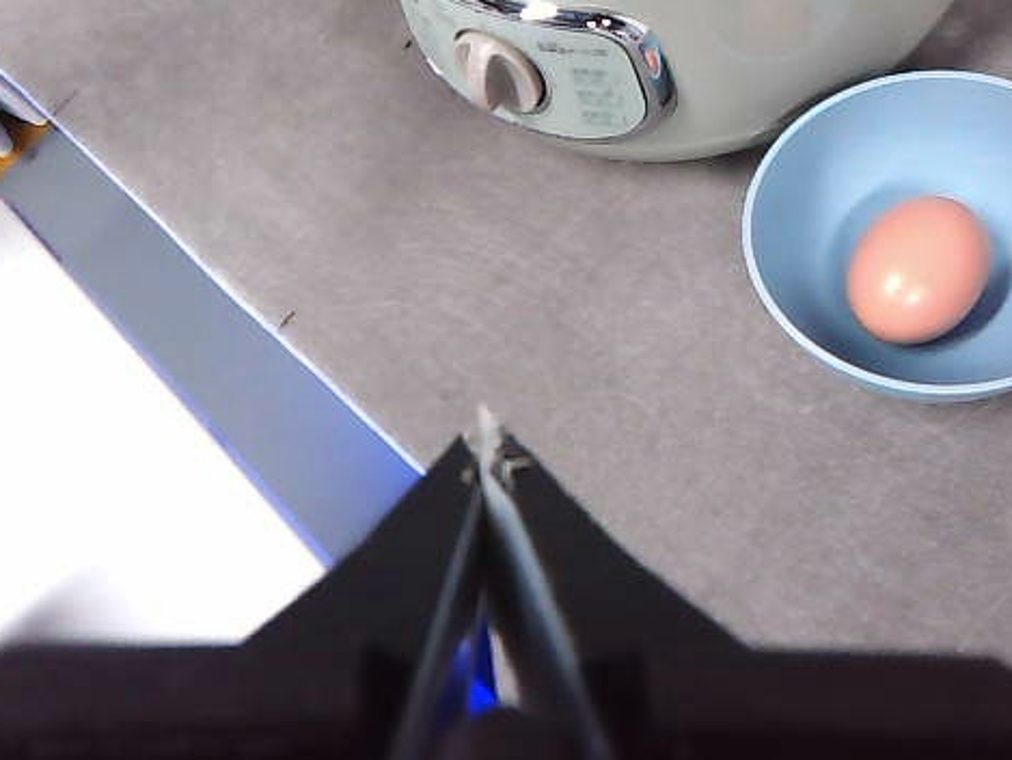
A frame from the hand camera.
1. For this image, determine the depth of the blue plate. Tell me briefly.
About 354 mm.
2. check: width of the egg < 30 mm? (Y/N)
N.
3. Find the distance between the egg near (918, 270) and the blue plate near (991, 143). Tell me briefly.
Around 61 mm, point to point.
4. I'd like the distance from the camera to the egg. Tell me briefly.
I'd estimate 336 mm.
